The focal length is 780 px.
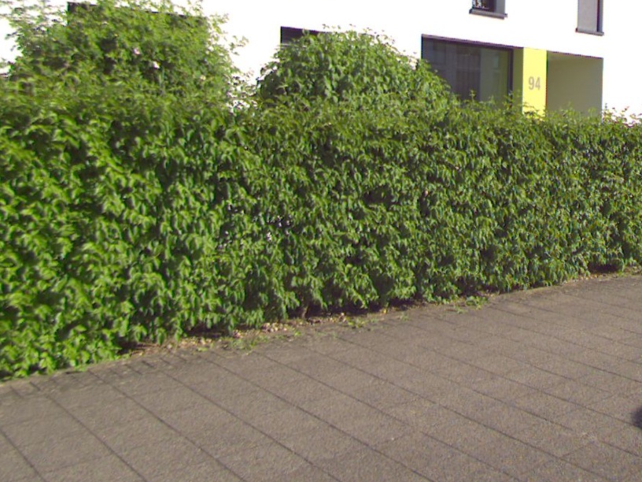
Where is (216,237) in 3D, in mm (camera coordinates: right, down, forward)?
(-647, -31, 5169)

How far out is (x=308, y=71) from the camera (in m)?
6.75

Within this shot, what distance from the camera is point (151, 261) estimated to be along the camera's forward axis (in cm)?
485

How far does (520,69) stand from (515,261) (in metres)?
5.78

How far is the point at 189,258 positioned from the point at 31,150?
106cm

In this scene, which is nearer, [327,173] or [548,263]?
[327,173]

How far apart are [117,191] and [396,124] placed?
2040 millimetres

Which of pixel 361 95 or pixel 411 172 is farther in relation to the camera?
pixel 361 95

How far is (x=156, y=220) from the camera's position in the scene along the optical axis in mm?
4848

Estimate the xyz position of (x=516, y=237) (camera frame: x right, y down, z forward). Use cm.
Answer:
(167, -2, 659)

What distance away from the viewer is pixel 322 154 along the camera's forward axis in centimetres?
547

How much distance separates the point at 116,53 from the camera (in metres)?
5.58

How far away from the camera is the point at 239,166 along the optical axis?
5097 millimetres

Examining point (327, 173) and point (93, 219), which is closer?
point (93, 219)

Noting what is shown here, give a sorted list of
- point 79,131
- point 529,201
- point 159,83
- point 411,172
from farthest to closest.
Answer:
1. point 529,201
2. point 411,172
3. point 159,83
4. point 79,131

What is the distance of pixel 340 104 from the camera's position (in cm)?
576

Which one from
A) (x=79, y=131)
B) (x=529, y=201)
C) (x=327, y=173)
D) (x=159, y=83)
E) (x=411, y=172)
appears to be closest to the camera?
(x=79, y=131)

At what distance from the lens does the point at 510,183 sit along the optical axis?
6.41 metres

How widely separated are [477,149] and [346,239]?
135cm

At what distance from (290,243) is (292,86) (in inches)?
66.5

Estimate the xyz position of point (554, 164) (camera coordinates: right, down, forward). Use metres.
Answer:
(2.07, -0.63, 6.72)

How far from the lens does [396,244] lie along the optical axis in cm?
595

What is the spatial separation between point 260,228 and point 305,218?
334 millimetres
